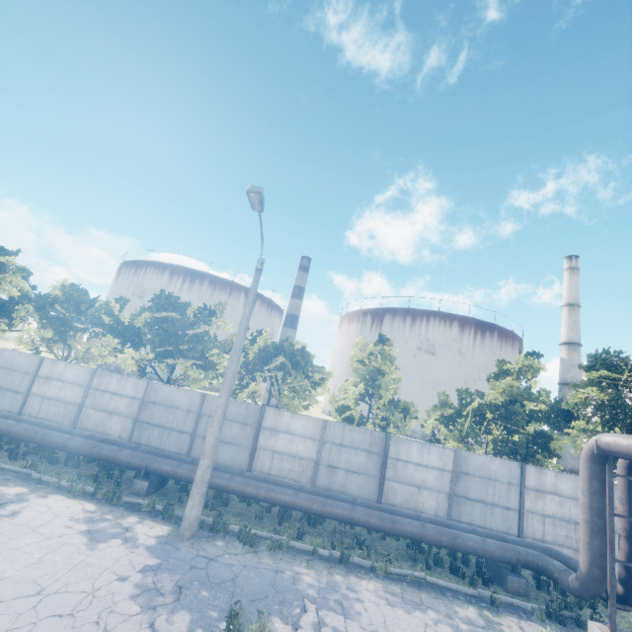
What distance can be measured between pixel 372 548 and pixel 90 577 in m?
8.50

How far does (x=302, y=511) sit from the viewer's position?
10.9m

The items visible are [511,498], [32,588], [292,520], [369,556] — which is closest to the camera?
[32,588]

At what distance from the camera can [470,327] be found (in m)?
76.8

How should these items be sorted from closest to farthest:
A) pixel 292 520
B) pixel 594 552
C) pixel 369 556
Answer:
pixel 594 552 < pixel 369 556 < pixel 292 520

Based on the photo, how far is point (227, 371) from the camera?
1029cm

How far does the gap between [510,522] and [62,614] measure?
15.0 metres

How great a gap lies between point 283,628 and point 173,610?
226 cm

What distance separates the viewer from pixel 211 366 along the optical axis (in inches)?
667

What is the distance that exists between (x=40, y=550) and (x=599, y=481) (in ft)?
47.7

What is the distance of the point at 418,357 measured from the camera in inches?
3002

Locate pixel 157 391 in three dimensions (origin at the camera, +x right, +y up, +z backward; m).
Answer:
(-7.55, -3.60, -15.06)

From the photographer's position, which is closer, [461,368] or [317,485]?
[317,485]

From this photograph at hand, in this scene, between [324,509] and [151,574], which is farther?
[324,509]

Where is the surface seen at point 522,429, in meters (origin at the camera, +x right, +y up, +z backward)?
(10.66, -5.83, -16.28)

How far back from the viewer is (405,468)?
44.9 feet

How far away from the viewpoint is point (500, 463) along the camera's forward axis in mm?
13688

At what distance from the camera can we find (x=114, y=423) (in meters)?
14.9

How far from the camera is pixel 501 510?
13.2m

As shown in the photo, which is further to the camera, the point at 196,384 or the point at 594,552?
the point at 196,384

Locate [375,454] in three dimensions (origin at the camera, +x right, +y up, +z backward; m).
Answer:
(2.65, -6.15, -14.02)

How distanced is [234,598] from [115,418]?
11203mm

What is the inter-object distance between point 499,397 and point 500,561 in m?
14.7
